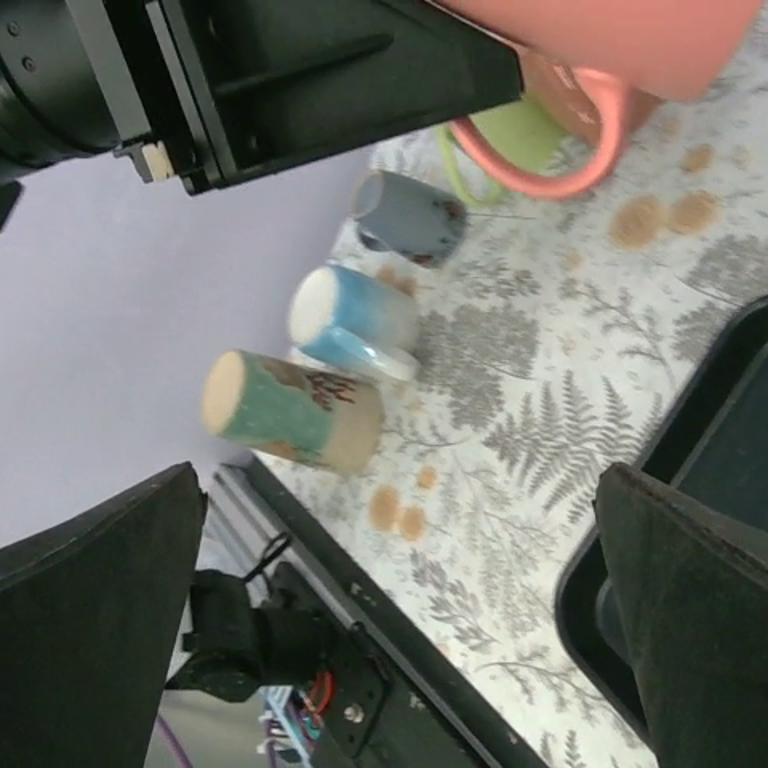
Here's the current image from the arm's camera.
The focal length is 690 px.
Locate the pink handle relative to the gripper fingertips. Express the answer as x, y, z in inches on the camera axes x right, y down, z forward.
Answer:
(2.1, -3.8, 1.0)
